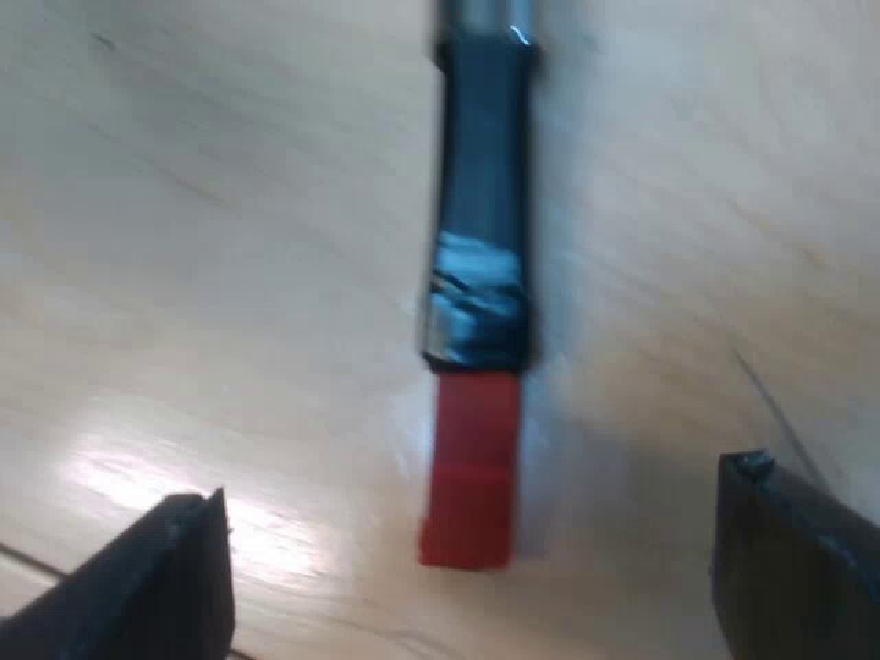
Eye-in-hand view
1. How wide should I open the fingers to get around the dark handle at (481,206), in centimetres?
1.9
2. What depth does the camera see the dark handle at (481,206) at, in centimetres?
18.4
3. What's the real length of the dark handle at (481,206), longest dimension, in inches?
2.8
